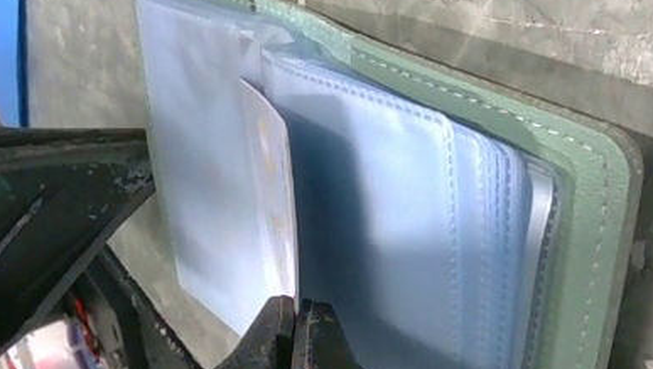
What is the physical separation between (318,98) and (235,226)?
0.06 m

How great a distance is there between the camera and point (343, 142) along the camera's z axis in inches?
5.59

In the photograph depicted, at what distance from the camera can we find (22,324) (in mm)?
226

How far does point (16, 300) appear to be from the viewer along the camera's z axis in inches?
8.81

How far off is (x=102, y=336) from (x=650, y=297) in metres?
0.34

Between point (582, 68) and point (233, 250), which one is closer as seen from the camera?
point (582, 68)

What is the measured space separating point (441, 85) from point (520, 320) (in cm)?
4.0

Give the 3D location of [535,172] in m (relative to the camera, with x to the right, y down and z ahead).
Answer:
(0.030, -0.002, 0.106)

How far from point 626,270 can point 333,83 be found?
0.06 metres

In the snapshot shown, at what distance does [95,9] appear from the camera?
26.3cm

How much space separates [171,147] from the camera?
214 mm

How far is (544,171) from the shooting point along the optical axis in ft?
0.34

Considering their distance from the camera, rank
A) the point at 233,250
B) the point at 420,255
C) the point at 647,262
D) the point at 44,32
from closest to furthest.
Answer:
1. the point at 647,262
2. the point at 420,255
3. the point at 233,250
4. the point at 44,32

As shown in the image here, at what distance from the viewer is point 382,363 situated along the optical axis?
5.98 inches

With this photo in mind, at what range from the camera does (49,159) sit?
0.21 meters

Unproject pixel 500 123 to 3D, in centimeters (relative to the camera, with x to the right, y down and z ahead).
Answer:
(2.6, -0.9, 11.2)

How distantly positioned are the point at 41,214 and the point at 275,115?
0.10 metres

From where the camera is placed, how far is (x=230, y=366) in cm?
10.3

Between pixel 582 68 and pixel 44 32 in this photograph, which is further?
pixel 44 32

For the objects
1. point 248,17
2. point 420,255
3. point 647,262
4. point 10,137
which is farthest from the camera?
point 10,137

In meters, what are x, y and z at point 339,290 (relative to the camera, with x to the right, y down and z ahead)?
(0.003, 0.023, 0.158)

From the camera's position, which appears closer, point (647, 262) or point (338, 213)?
point (647, 262)

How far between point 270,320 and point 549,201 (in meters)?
0.05
